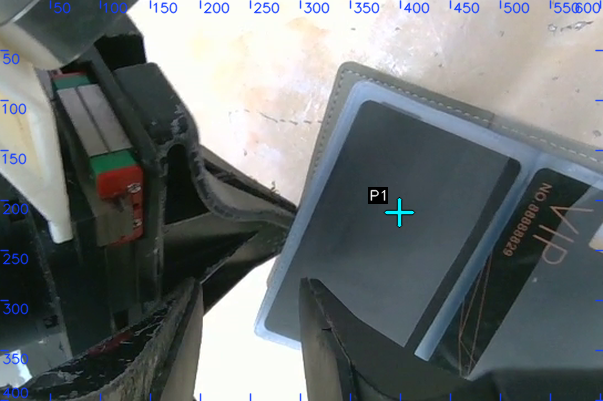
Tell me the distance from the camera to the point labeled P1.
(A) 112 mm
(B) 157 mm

B

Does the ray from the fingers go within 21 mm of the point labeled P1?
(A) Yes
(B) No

B

